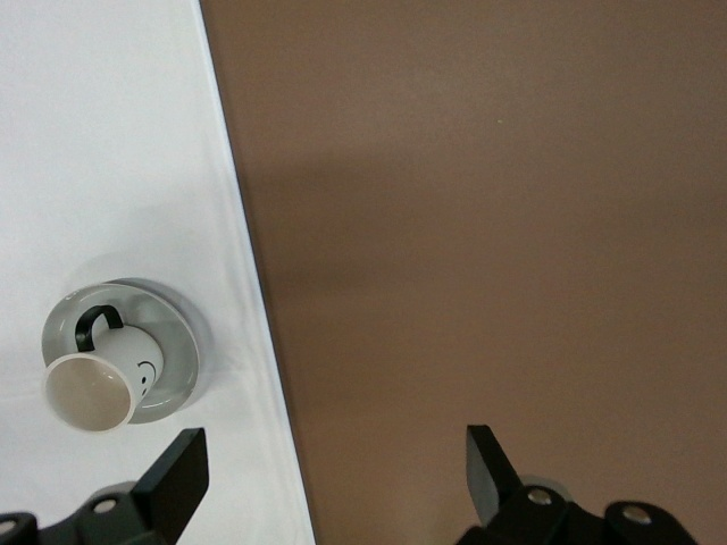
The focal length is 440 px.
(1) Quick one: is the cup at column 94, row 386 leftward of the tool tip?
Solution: Yes
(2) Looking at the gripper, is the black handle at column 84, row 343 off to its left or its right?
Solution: From what I can see, left.
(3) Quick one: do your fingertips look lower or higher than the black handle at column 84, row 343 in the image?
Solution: In the image, the fingertips appear lower than the black handle at column 84, row 343.
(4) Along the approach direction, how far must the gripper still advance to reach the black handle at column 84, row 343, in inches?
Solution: That'd be 11.1 in.
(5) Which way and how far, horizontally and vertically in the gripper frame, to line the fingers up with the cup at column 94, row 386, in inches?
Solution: Move the gripper 11.2 in to the left and 3.9 in down.
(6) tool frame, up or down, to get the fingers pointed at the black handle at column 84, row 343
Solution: Move the gripper down.
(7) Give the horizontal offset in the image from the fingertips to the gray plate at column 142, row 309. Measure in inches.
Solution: Maybe 9.7 in to the left.
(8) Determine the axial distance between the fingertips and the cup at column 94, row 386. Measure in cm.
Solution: 30.7 cm ahead.
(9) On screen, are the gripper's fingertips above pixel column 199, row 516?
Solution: Yes.
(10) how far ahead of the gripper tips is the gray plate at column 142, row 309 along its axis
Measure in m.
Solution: The gray plate at column 142, row 309 is 0.349 m ahead.
